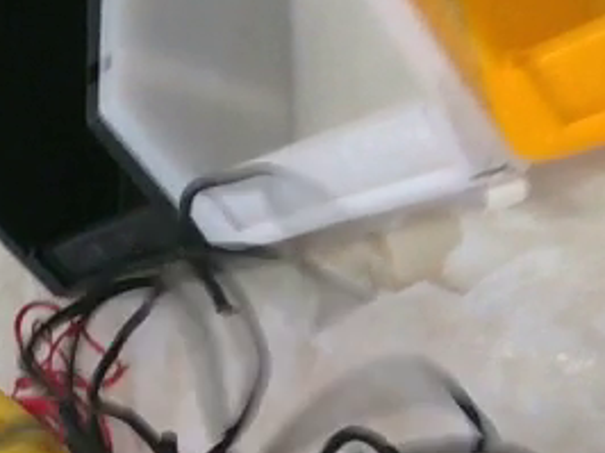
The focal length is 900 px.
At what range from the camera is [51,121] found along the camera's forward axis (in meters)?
0.402

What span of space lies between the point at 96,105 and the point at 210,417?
0.134 m

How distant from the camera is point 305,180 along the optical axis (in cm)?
27.0

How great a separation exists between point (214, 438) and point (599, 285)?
0.170 meters

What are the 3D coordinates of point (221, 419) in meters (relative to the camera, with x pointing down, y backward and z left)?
(0.076, -0.347, 0.032)

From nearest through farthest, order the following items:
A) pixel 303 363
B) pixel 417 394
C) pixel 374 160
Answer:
pixel 374 160 → pixel 417 394 → pixel 303 363

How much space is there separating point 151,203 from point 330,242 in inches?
2.61

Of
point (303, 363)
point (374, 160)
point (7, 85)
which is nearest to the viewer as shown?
point (374, 160)

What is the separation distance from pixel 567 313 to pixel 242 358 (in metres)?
0.138

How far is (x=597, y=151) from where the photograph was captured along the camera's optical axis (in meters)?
0.249

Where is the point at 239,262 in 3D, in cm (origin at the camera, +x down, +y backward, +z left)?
(1.5, -35.3, 2.5)

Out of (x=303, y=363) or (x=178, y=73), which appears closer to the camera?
(x=178, y=73)

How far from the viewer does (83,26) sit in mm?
423

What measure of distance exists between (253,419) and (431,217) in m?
0.106

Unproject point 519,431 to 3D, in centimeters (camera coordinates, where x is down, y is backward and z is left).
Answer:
(5.7, -25.2, -6.0)

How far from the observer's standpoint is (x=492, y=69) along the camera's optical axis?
8.36 inches

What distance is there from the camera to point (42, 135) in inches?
15.67

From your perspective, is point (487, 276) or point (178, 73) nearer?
point (487, 276)

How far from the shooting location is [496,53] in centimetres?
21.2

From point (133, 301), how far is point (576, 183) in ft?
0.728

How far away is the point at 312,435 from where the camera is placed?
0.310m

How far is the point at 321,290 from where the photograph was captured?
0.317 meters
